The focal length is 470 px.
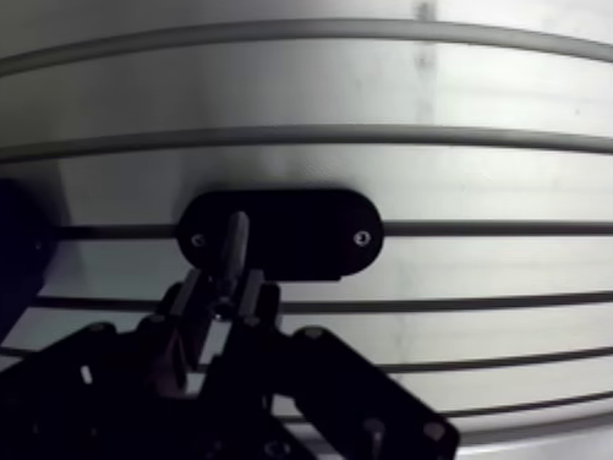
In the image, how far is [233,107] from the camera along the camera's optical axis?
212 mm

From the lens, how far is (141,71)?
0.204 m

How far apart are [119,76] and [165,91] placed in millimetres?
25

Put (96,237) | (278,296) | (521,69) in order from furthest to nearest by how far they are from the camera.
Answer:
(96,237) > (521,69) > (278,296)

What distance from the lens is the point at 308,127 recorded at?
222 millimetres

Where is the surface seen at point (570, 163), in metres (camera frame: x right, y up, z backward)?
(0.139, 0.036, -0.218)

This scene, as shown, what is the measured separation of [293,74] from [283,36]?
0.019 meters

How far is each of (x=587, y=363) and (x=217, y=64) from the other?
0.309 metres

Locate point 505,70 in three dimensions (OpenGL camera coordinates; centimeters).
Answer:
(9.4, 7.6, -19.9)

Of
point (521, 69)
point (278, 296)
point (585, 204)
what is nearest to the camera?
point (278, 296)

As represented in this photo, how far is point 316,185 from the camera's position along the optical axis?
22.9 cm

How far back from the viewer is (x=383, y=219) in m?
0.237

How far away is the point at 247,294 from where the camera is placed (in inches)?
6.18

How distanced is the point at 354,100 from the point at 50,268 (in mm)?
203

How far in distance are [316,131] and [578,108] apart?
0.135 metres

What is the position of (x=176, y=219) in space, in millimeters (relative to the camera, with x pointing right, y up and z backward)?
(-68, 6, -240)

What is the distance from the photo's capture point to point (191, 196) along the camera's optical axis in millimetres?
233

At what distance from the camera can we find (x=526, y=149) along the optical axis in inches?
8.52

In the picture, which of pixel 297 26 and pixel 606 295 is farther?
pixel 606 295

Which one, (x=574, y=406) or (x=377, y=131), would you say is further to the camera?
(x=574, y=406)

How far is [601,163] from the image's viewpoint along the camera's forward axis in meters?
0.217

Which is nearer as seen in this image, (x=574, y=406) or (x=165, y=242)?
(x=165, y=242)

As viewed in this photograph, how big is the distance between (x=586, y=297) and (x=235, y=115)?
0.782 ft
